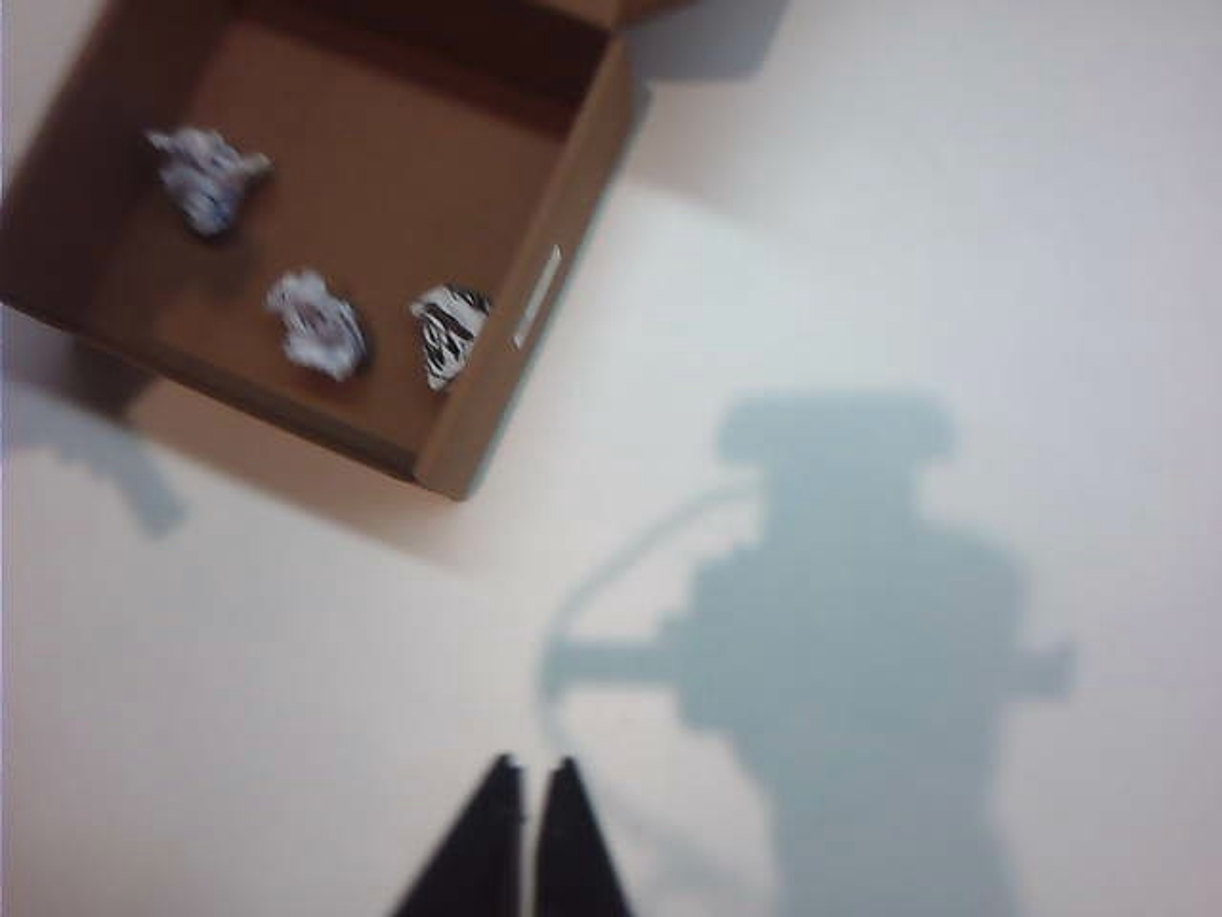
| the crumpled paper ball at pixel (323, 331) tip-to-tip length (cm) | 5.0 |
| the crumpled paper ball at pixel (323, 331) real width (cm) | 3.4 |
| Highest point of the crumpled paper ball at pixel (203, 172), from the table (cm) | 3.0 |
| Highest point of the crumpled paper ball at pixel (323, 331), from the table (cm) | 2.6 |
